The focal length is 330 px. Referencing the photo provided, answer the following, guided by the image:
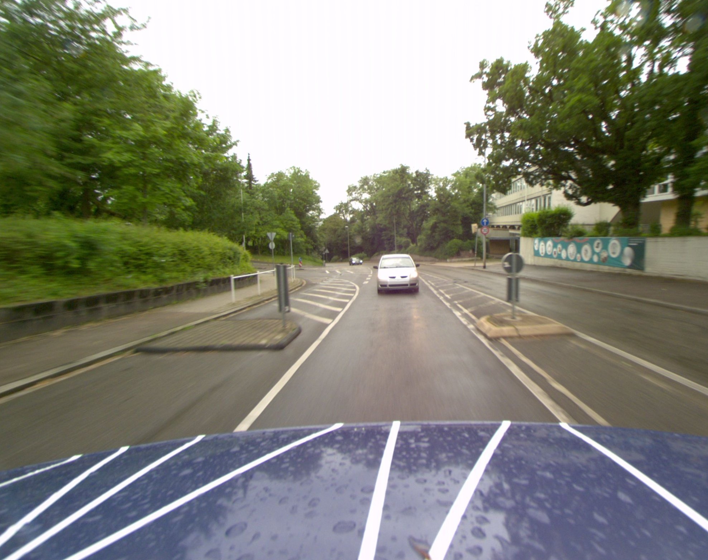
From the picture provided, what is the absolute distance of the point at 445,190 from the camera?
3938cm

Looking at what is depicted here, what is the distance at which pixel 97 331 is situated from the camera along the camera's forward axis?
8.15 m

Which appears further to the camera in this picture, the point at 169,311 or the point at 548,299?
the point at 169,311

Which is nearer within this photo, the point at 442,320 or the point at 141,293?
the point at 442,320

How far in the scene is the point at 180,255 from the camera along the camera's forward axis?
40.5ft

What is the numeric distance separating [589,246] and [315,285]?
607 inches

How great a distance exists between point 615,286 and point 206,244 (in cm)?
1625

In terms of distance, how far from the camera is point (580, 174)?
14.7m

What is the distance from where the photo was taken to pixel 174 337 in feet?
24.7

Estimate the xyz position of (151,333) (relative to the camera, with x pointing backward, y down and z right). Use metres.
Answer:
(-7.85, 1.12, -4.28)

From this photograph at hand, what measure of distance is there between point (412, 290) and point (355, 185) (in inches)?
2566

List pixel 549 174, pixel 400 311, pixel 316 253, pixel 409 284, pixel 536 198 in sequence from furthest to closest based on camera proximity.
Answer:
pixel 316 253, pixel 536 198, pixel 549 174, pixel 409 284, pixel 400 311

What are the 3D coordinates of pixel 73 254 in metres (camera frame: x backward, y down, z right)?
(-8.28, -0.61, -6.22)

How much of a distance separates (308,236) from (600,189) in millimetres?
49725

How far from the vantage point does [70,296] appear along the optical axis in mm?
8277

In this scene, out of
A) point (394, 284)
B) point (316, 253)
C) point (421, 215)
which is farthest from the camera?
point (316, 253)

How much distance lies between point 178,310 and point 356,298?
571cm

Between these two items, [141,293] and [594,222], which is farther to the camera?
[594,222]

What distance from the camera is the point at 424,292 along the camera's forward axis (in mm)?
13457

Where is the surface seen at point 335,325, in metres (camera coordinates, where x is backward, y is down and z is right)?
(-8.04, 1.07, -0.37)

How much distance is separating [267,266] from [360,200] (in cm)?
3035

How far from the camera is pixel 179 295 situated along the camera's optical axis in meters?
11.5

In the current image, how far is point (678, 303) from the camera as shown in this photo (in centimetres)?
743
